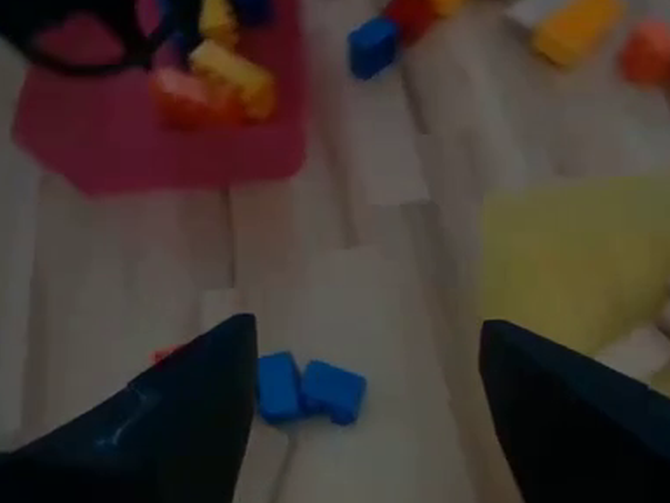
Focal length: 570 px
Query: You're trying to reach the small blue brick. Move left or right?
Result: left
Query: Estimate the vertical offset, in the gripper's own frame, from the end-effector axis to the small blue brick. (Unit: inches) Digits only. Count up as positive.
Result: -4.7
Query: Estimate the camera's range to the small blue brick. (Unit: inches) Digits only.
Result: 11.7
